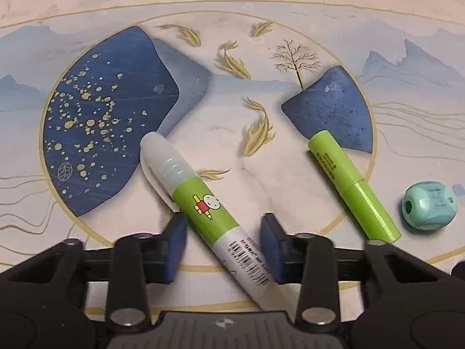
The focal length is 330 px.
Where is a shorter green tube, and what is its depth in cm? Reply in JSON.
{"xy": [348, 182], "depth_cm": 17.9}
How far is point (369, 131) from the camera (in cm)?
22.4
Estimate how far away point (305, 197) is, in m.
0.188
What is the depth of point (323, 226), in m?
0.177
